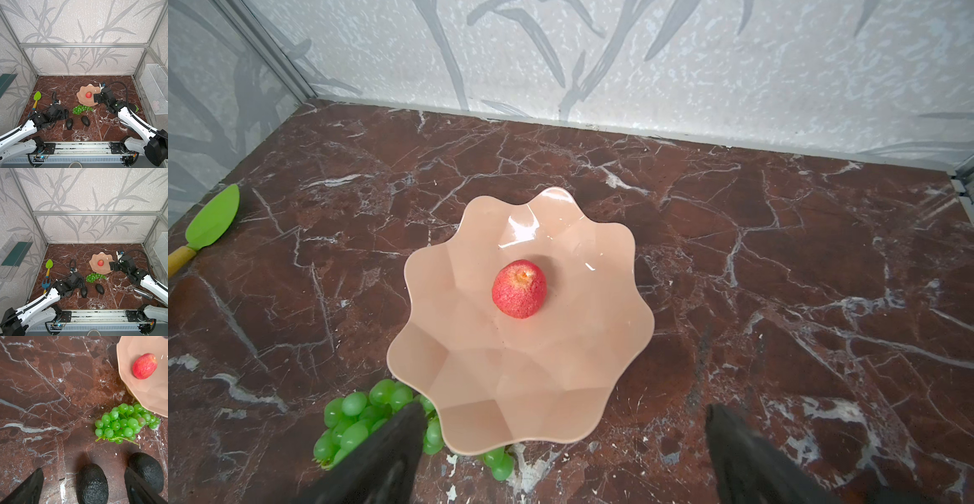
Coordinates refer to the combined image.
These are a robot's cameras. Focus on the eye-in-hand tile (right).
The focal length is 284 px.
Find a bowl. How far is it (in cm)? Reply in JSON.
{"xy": [473, 392], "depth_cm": 26.8}
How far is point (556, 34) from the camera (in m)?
0.423
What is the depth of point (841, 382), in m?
0.277
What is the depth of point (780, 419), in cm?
26.6
